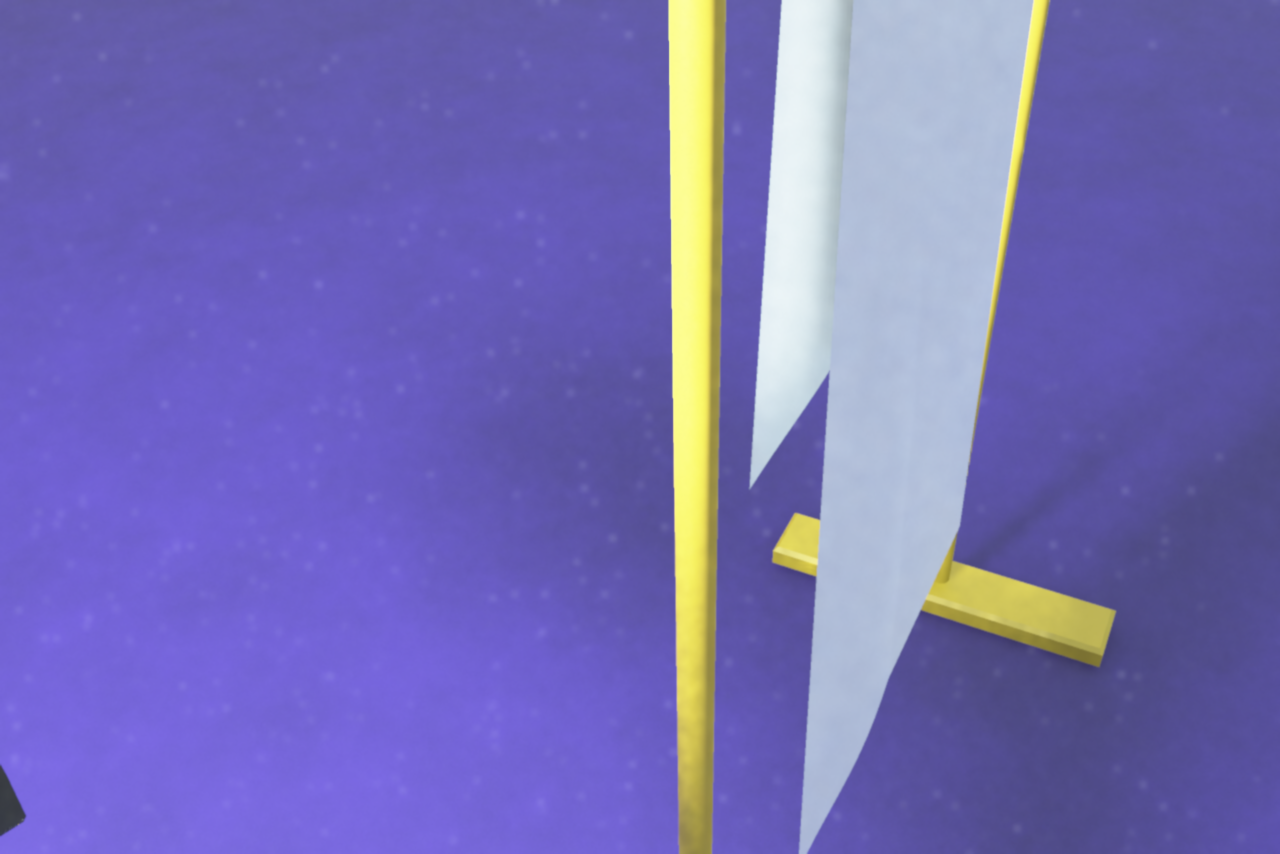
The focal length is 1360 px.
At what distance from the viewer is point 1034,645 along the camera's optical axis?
0.632 m

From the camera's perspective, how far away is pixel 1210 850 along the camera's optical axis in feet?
1.808

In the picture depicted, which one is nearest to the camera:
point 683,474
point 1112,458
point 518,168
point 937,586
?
point 683,474

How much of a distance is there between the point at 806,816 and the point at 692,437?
0.211 m

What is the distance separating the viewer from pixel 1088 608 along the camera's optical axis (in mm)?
636

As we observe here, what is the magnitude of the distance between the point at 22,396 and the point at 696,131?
694mm

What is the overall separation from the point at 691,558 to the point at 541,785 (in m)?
0.337

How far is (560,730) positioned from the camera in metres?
0.605

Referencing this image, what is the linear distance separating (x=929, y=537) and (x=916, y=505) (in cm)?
4.6

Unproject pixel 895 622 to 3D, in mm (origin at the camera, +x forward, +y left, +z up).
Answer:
(477, -89, -68)

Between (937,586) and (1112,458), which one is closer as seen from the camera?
(937,586)

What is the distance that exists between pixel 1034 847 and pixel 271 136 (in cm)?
76.5

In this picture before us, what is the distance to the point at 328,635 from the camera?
2.136ft

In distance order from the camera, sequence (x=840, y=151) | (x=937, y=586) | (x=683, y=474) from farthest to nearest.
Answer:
(x=937, y=586) > (x=840, y=151) > (x=683, y=474)

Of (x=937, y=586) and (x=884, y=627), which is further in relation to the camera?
(x=937, y=586)

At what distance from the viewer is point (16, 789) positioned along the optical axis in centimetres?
58.8

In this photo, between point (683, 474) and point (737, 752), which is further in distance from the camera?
point (737, 752)

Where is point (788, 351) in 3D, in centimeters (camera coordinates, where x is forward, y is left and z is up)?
(33.7, -3.7, 1.9)

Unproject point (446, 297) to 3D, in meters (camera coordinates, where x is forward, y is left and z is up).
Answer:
(0.868, 0.123, 0.082)

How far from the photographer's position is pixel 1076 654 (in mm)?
624

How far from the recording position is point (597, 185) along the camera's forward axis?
0.971 meters

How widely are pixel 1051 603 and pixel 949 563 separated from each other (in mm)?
51

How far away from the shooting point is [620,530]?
70.1 centimetres
